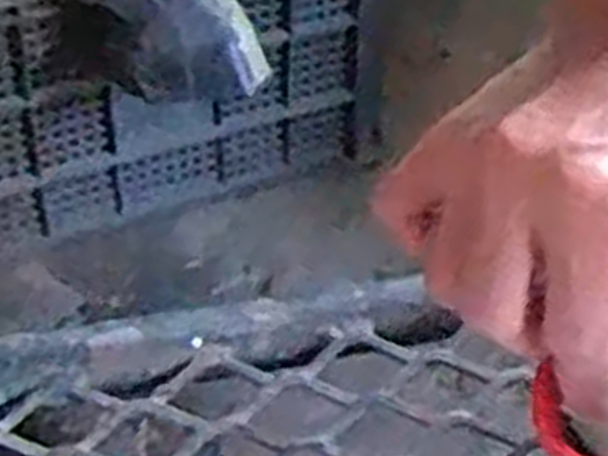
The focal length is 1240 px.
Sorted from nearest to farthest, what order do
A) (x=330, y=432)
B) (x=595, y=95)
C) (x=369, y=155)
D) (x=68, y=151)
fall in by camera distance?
1. (x=595, y=95)
2. (x=330, y=432)
3. (x=68, y=151)
4. (x=369, y=155)

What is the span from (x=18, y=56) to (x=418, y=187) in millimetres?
798

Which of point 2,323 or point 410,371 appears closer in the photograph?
point 410,371

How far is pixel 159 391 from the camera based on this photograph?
1.378 feet

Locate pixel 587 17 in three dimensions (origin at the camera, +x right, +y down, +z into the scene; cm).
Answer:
(7.9, -5.9, 34.0)

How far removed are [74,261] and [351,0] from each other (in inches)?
14.75

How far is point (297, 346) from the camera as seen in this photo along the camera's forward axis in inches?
17.01

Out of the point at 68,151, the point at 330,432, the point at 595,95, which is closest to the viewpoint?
the point at 595,95

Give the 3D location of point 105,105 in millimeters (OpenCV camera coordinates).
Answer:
(-184, -114, 1165)

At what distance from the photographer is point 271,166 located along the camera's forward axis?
1.310m

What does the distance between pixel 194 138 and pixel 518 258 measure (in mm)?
930

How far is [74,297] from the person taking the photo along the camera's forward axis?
125.2 cm

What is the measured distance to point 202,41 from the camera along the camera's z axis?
0.997 meters

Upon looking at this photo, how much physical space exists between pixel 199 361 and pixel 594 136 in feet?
0.545

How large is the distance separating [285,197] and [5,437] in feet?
3.105

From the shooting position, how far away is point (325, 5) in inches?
47.31

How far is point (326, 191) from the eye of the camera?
142.1 centimetres

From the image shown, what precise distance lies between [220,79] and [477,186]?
2.302ft

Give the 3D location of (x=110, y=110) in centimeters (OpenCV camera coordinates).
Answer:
(-18.0, -11.0, 116.9)

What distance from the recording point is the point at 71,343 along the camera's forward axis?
423 mm

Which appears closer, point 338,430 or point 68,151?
point 338,430

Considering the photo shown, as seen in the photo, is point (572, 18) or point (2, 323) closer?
point (572, 18)

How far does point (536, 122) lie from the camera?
325mm
